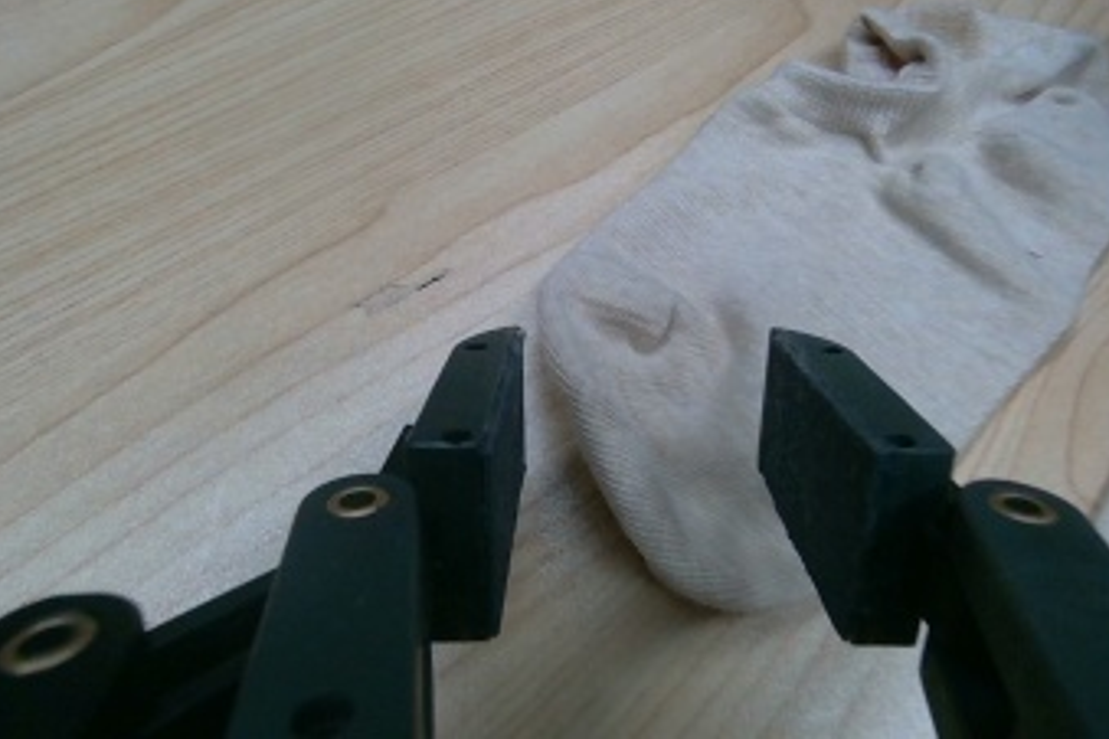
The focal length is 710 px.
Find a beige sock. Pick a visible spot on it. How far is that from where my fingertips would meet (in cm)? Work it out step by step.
Where the fingertips would meet: pixel (636, 394), depth ≈ 11.4 cm
Beige sock: pixel (881, 210), depth ≈ 15.6 cm
Forward = object depth − fingertip depth = 15.6 − 11.4 = 4.2 cm
Right of the fingertips ≈ 5.8 cm
Down from the fingertips ≈ -3.8 cm
Distance = √(forward² + right² + down²) = √(4.2² + 5.8² + (-3.8)²) = 8.1 cm
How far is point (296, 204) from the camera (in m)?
0.15
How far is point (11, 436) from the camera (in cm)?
11.7
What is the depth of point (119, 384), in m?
0.12
